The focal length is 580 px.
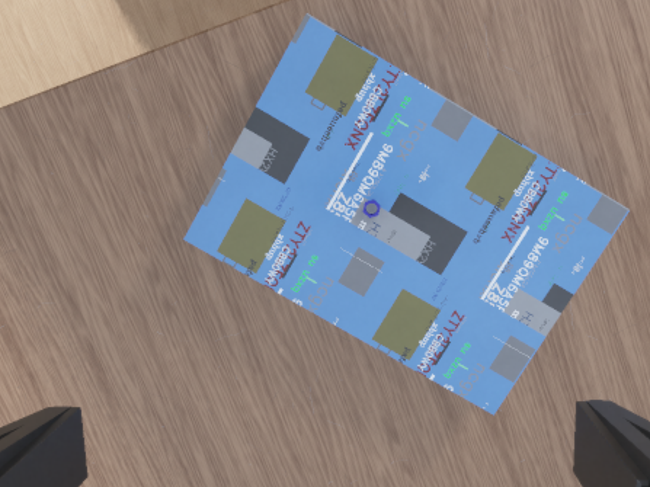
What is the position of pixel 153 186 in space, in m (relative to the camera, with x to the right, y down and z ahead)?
(-0.112, -0.038, 0.394)

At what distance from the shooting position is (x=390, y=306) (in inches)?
14.16

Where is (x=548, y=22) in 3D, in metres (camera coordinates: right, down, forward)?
(0.141, -0.139, 0.354)

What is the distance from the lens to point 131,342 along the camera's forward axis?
414 mm

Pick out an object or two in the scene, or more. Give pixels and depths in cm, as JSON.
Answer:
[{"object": "nut", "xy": [368, 212], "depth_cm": 35.1}, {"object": "book", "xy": [436, 233], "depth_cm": 34.9}]

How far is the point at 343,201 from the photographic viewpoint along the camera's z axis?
1.153 ft

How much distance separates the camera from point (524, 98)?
14.27 inches

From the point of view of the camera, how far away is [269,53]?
0.37 metres

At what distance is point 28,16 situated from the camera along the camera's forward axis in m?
1.04

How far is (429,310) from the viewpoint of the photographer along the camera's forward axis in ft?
1.17

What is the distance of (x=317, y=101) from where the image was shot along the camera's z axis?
0.34 m
